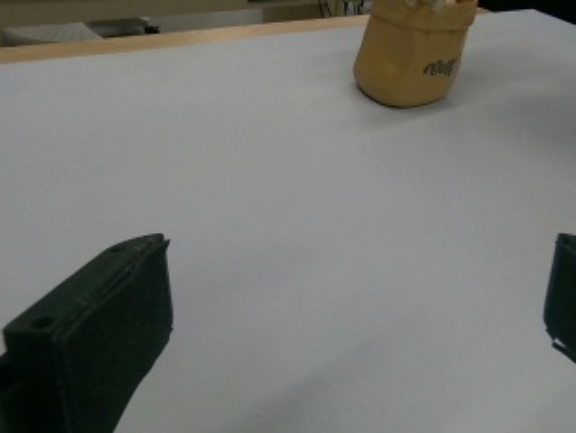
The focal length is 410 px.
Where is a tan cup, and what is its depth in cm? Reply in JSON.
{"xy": [413, 38], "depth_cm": 28.8}
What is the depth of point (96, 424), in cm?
6.4
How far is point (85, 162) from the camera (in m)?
0.232
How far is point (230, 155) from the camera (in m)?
0.252
